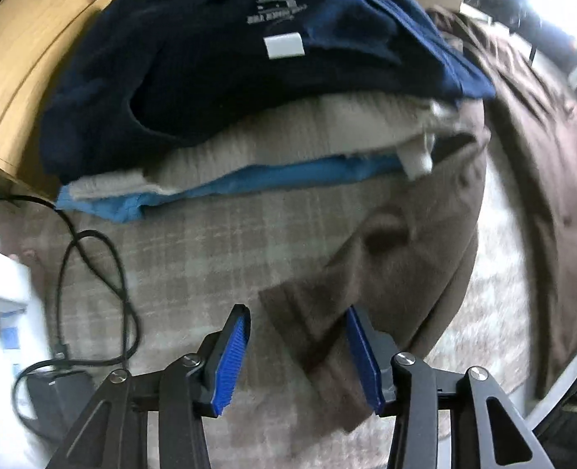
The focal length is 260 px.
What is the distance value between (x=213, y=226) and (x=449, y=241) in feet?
0.47

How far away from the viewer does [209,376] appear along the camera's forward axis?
0.07m

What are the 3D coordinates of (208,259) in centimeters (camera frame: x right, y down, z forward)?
(-4.4, 1.4, 13.6)

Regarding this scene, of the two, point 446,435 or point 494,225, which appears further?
point 494,225

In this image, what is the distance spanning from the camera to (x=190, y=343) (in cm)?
12.3

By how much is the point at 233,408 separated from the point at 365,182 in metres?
0.16

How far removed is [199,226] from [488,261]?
20.4cm

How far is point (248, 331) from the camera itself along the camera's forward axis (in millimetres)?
119

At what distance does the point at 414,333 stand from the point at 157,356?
0.488 feet

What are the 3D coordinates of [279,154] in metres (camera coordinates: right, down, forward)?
(-0.004, -0.039, 0.120)

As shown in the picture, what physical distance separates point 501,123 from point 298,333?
0.30 meters

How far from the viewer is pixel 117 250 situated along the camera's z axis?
135 mm

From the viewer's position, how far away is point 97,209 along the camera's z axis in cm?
13.3

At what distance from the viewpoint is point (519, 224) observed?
160 millimetres

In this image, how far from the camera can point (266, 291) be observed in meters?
0.13

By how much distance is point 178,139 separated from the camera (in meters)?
0.10

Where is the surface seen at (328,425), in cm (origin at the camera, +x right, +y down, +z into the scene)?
(2.1, 10.9, 11.4)

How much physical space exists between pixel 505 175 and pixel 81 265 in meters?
0.36

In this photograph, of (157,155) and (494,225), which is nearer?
(157,155)

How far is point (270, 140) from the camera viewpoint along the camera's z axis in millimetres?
116
